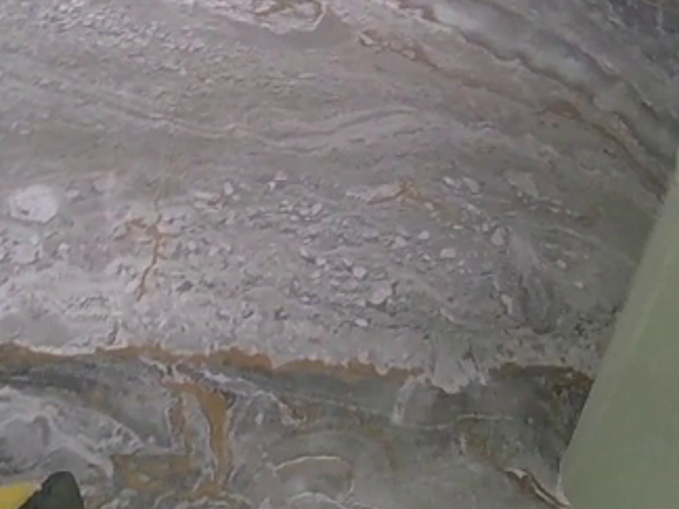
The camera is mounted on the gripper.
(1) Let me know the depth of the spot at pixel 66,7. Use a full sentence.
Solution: The camera is separated from the spot at pixel 66,7 by 8.7 in.
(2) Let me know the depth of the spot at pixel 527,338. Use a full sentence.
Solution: The camera is separated from the spot at pixel 527,338 by 8.0 in.
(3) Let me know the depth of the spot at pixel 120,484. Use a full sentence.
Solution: The camera is separated from the spot at pixel 120,484 by 6.5 in.
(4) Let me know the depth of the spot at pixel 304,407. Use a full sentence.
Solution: The camera is separated from the spot at pixel 304,407 by 7.1 in.
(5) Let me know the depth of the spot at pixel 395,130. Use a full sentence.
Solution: The camera is separated from the spot at pixel 395,130 by 8.9 in.
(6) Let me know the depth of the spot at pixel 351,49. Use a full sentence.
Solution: The camera is separated from the spot at pixel 351,49 by 9.3 in.
